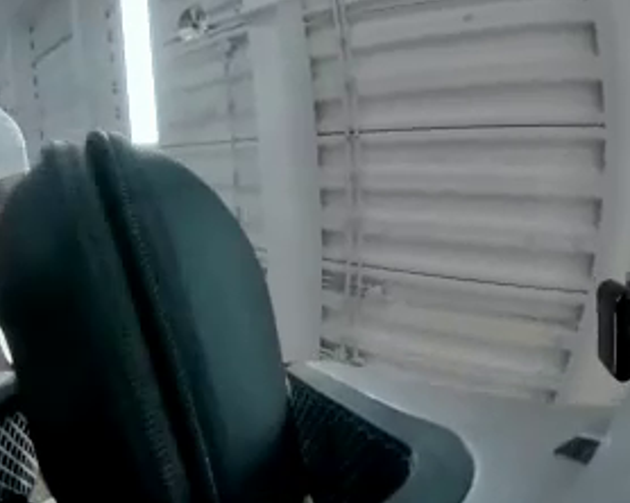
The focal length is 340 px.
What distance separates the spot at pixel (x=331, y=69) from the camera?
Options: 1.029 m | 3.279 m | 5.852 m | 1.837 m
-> 1.837 m
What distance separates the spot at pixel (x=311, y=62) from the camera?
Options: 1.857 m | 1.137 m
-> 1.857 m
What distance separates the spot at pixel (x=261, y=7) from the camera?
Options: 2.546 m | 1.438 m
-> 1.438 m
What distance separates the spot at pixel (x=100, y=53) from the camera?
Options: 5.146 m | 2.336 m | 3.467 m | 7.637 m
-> 2.336 m
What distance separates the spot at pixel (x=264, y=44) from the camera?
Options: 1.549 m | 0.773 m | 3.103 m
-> 1.549 m
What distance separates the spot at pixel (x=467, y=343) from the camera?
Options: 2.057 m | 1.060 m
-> 2.057 m
